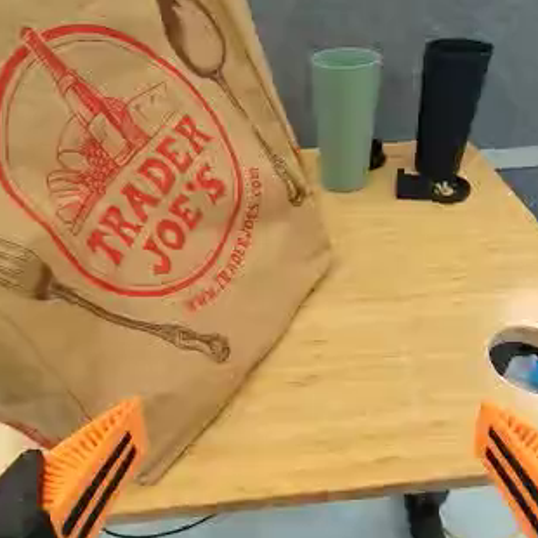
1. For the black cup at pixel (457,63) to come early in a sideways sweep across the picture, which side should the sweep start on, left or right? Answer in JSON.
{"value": "right"}
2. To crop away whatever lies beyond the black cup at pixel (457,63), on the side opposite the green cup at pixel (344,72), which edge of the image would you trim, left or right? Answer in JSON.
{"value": "right"}
